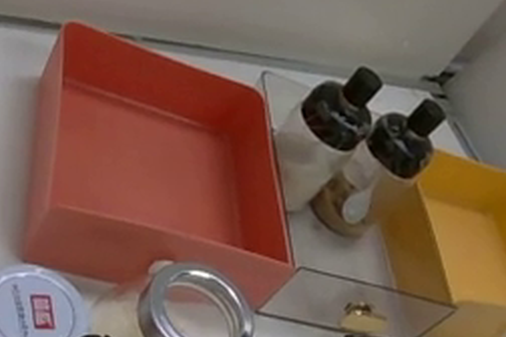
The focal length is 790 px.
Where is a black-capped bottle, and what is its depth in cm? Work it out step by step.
Location: (330, 121)
Opposite edges: (294, 108), (349, 158)
Size in pixels = sqrt((349 - 294)**2 + (158 - 108)**2) = 74 px
Actual size ~ 6.1 cm
Depth = focal length * actual size / size in pixels = 790 * 6.1 / 74 = 65.1 cm
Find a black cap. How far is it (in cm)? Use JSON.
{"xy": [428, 113], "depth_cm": 65.0}
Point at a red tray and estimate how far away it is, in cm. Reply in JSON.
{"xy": [153, 167], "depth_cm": 64.8}
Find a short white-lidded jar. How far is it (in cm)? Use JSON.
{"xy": [27, 313], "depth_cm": 40.3}
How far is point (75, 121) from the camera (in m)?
0.630
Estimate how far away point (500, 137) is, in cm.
101.1
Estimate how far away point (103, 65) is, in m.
0.640
